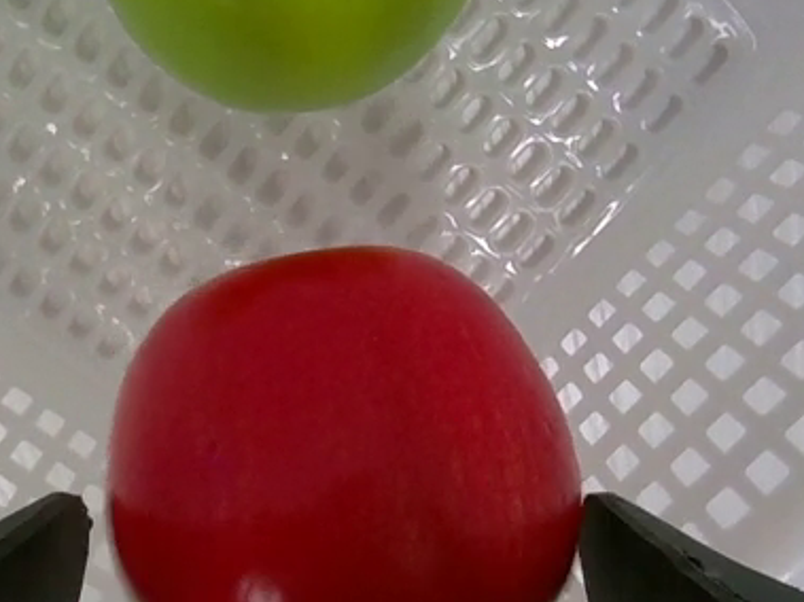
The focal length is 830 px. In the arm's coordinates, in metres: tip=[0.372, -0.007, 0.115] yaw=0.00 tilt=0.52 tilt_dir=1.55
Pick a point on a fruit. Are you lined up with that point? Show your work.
Fruit: pixel (344, 467)
Going straight down, the gripper lands at: (331, 507)
Gap right in the picture ≈ 0.002 m
Gap up in the picture ≈ 0.020 m
Picture right, in the arm's axes = (cos(yaw), sin(yaw)) = (cos(0.00), sin(0.00)) = (1.000, 0.000)
Picture up, in the arm's axes = (-sin(yaw), cos(yaw)) = (0.000, 1.000)
Move = gap right · picture right + gap up · picture up = 0.002 · (1.000, 0.000) + 0.020 · (0.000, 1.000) = (0.002, 0.020) m
Goal = tip + move = (0.372, -0.007) + (0.002, 0.020) = (0.374, 0.013) m
Length of the move = √(0.002² + 0.020²) = 0.02010 m
Lined up (within 0.02 m)? 0.02010 ≥ 0.02, so no
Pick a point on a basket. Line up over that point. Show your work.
Basket: pixel (718, 121)
Going straight down, the gripper lands at: (331, 507)
Gap right in the picture ≈ 0.098 m
Gap up in the picture ≈ 0.065 m
Picture right, in the arm's axes = (cos(yaw), sin(yaw)) = (cos(0.00), sin(0.00)) = (1.000, 0.000)
Picture up, in the arm's axes = (-sin(yaw), cos(yaw)) = (0.000, 1.000)
Move = gap right · picture right + gap up · picture up = 0.098 · (1.000, 0.000) + 0.065 · (0.000, 1.000) = (0.098, 0.065) m
Goal = tip + move = (0.372, -0.007) + (0.098, 0.065) = (0.470, 0.058) m
Length of the move = √(0.098² + 0.065²) = 0.118 m
Already lined up (within 0.02 m)? 0.118 ≥ 0.02, so no
